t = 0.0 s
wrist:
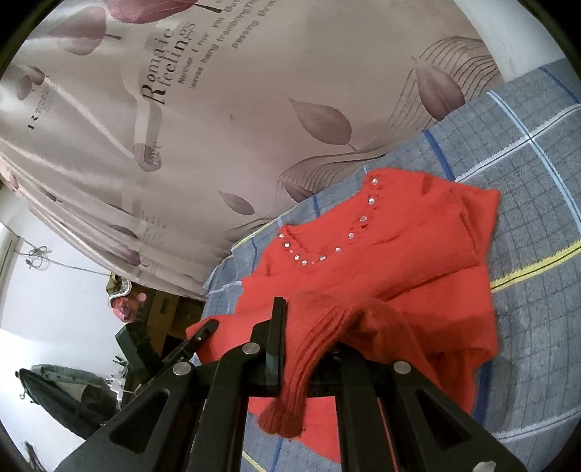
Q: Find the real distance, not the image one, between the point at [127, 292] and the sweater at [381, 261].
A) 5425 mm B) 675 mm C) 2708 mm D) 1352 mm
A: D
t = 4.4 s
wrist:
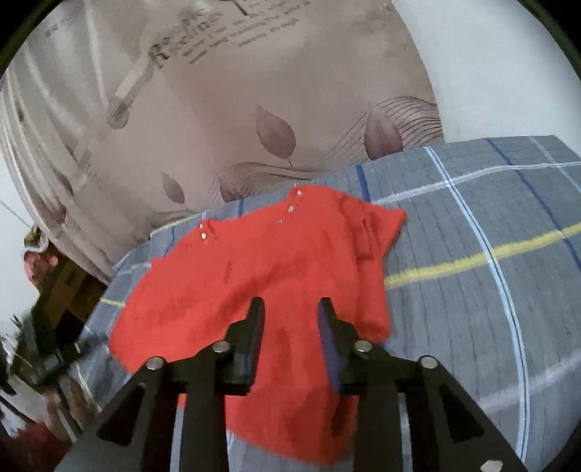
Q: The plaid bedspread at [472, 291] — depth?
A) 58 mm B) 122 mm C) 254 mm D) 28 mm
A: B
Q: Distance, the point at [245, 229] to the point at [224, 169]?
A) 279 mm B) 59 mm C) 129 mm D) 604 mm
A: C
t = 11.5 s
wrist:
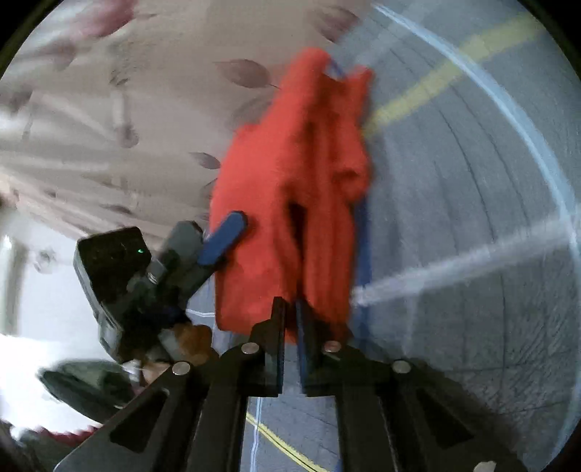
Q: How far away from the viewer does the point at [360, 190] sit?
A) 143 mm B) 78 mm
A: A
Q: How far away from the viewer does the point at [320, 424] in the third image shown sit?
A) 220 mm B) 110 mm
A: B
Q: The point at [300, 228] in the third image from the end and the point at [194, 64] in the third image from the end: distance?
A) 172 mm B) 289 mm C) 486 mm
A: B
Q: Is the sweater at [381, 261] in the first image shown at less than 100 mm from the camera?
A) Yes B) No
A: B
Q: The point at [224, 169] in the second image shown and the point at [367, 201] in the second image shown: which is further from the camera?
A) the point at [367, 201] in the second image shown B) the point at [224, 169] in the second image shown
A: B
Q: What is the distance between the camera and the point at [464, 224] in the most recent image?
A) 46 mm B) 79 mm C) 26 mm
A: B
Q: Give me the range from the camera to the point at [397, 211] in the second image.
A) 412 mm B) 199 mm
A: B
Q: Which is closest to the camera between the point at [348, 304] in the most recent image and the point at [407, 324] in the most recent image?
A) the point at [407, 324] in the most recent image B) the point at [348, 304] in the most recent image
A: A
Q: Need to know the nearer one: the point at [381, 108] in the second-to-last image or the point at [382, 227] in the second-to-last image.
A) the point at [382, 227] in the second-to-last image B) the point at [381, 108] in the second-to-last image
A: A
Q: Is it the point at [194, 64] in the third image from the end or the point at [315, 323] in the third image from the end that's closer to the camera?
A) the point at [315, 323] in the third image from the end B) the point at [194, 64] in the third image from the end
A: A
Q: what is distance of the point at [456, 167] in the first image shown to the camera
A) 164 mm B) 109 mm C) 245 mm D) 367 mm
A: A
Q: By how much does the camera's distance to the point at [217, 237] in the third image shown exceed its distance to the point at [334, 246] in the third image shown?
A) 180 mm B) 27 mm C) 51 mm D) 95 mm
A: B
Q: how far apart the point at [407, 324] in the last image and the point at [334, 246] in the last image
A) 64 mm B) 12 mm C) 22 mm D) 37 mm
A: A
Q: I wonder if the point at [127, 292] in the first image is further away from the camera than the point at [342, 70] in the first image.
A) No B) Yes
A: B
